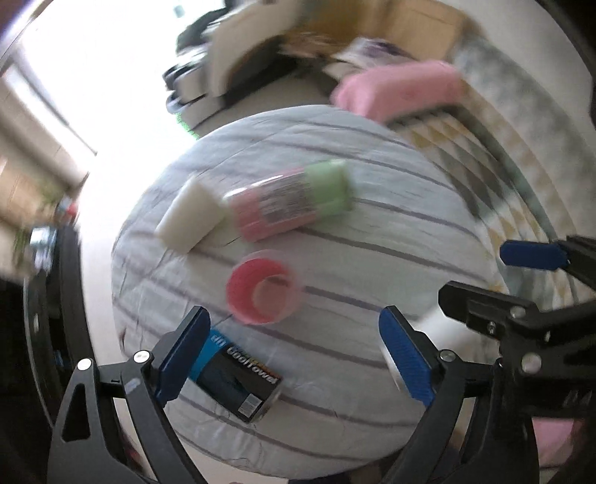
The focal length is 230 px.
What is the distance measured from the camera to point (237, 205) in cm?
22.9

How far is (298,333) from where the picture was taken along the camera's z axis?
23.7 cm

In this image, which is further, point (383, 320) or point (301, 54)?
point (301, 54)

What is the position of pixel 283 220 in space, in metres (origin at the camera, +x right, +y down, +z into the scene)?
(-0.010, -0.025, 0.236)

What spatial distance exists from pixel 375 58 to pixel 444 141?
1.738ft

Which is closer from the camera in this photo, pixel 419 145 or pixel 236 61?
pixel 419 145

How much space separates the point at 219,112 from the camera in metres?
1.45

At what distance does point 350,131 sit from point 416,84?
0.63m

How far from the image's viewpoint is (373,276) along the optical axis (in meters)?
0.25

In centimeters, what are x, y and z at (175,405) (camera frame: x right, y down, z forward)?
(-15.3, 20.9, 21.5)

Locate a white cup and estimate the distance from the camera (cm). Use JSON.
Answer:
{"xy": [188, 220], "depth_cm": 24.4}

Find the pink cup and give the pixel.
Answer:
(263, 286)

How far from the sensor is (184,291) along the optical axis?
268 mm

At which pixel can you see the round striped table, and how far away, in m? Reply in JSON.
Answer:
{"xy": [373, 261], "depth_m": 0.252}

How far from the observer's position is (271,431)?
197 millimetres

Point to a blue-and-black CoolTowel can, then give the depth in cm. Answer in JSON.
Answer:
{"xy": [233, 376], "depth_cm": 17.7}

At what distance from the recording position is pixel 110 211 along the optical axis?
129.3 centimetres

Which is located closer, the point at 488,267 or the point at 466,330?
the point at 466,330

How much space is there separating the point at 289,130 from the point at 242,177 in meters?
0.11

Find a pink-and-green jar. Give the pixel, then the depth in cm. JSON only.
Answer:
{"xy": [291, 203], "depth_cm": 22.9}

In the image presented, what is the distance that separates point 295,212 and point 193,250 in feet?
0.49

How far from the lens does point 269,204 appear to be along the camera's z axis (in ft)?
0.75
